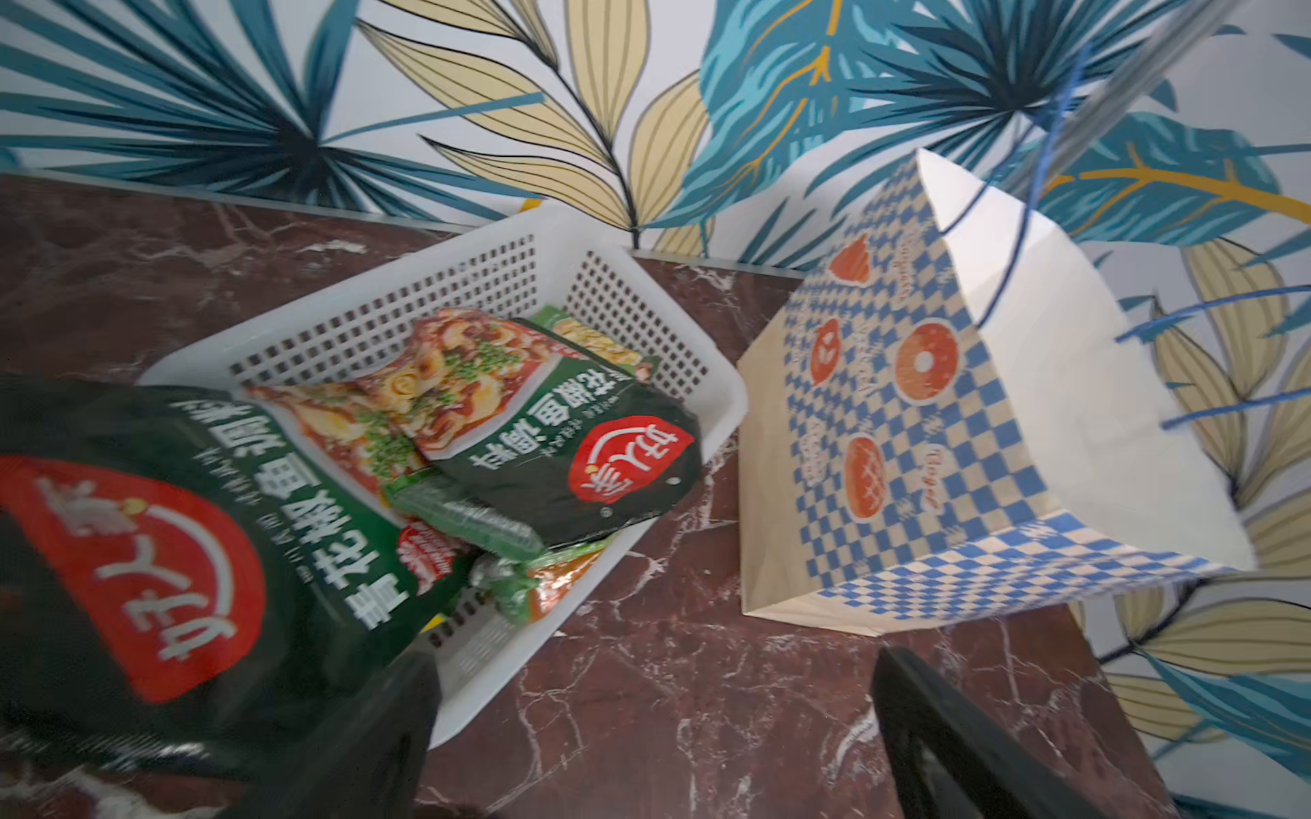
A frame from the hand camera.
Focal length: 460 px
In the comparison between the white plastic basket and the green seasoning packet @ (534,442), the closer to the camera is the green seasoning packet.
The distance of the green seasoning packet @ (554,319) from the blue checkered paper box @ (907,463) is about 343 mm.
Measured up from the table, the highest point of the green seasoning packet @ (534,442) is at 147 mm.
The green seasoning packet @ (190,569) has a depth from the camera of 188 mm.
